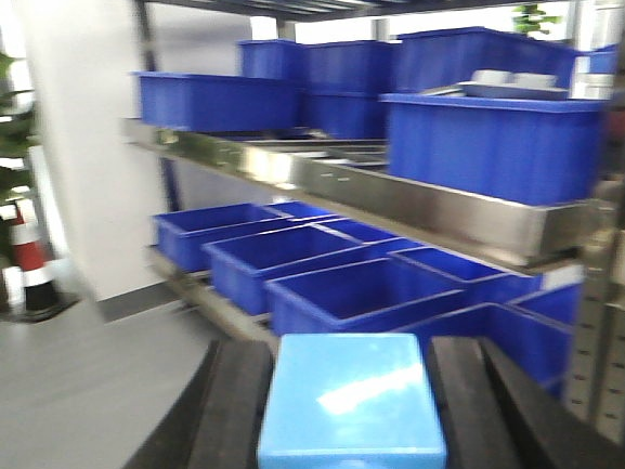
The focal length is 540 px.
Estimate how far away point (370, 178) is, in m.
0.95
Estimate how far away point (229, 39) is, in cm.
225.3
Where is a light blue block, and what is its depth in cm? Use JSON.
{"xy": [353, 419], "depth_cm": 9.2}
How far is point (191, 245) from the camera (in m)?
2.02
